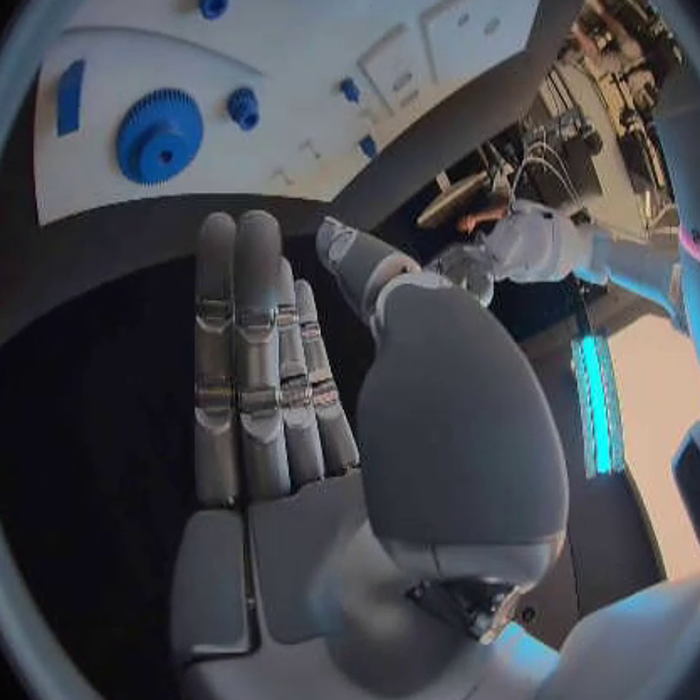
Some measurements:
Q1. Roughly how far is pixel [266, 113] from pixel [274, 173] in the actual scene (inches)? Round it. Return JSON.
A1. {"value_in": 3}

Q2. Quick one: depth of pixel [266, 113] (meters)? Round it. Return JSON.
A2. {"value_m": 0.15}

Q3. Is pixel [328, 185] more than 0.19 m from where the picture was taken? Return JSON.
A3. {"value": true}

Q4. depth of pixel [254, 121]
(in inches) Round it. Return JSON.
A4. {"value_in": 5}

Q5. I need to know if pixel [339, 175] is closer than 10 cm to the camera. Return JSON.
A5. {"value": false}

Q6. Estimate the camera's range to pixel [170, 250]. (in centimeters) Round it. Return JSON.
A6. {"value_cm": 21}

